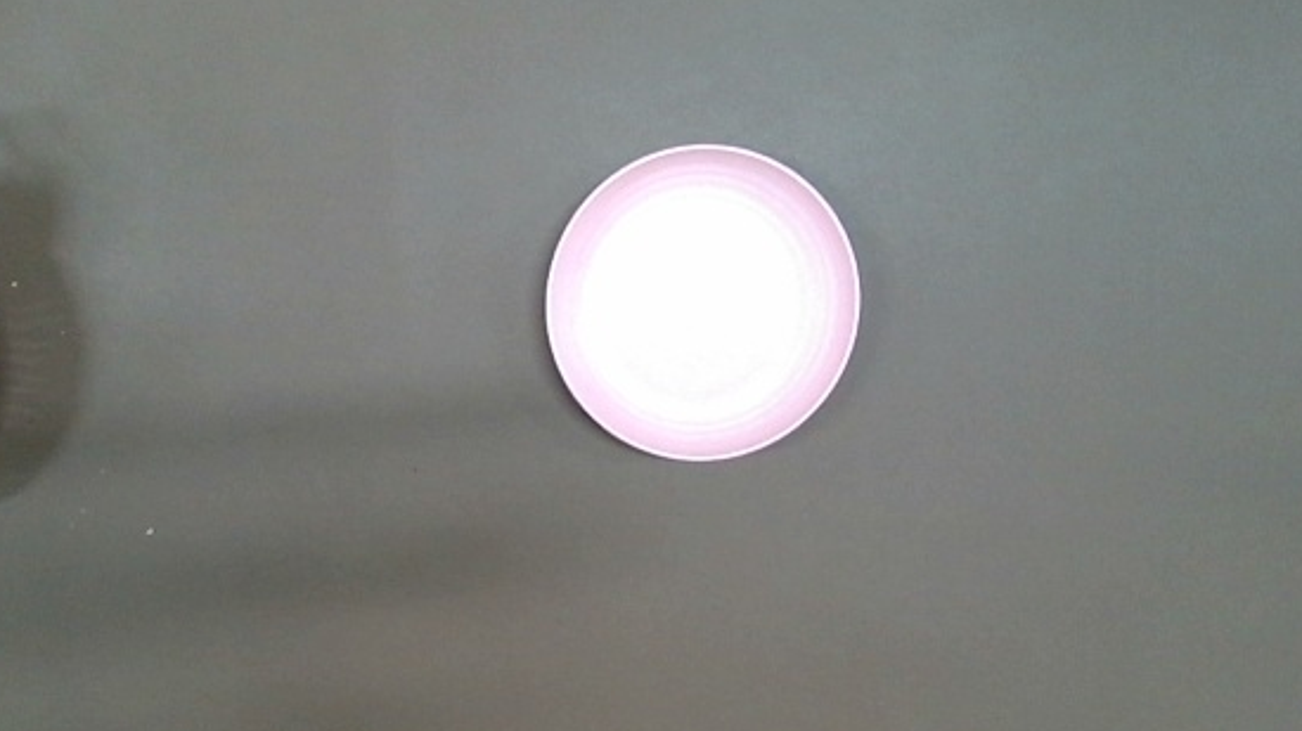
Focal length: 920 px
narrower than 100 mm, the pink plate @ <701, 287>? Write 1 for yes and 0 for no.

0

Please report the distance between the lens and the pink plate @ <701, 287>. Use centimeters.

58.6 cm

